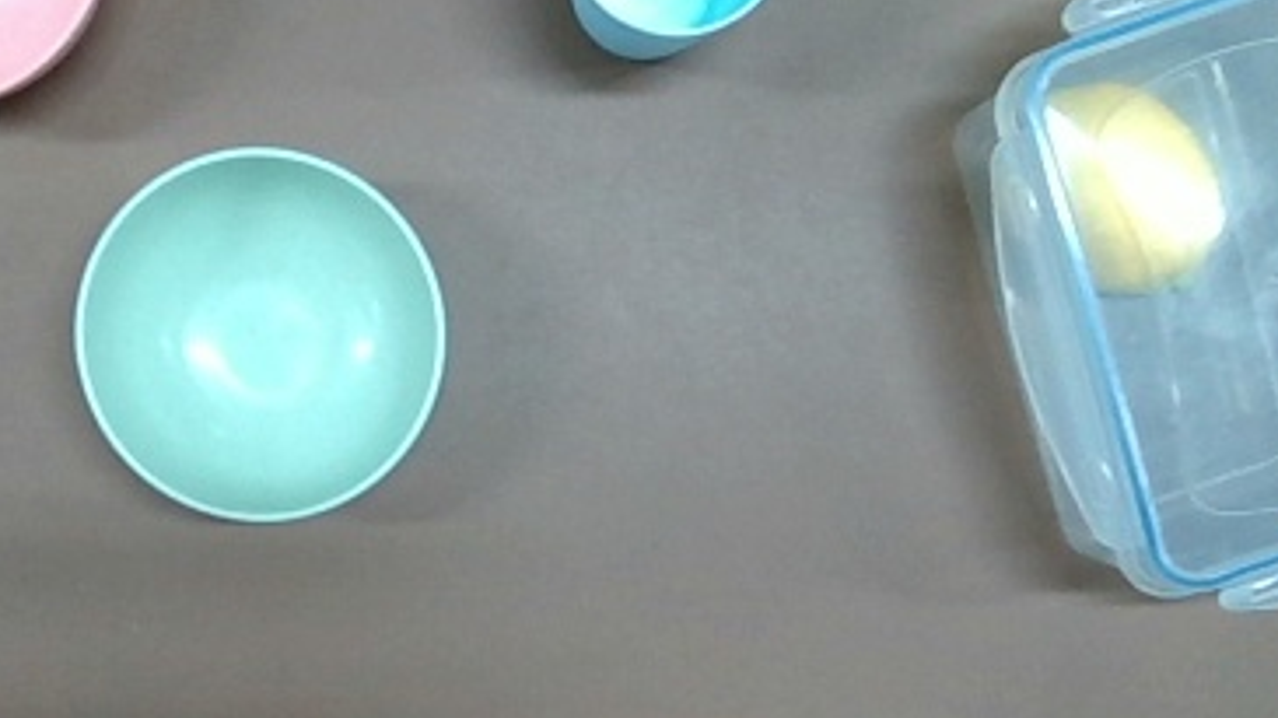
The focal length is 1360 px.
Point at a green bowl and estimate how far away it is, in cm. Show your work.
Position in the image: (260, 306)
Endpoints: (260, 148), (260, 520)
Apparent size = 520 - 148 = 372 px
Actual size ≈ 13.8 cm
Distance from the camera = focal length × actual size / apparent size = 1360 × 13.8 / 372 = 50.5 cm
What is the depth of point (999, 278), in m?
0.532
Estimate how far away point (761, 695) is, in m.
0.562
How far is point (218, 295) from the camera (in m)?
0.536
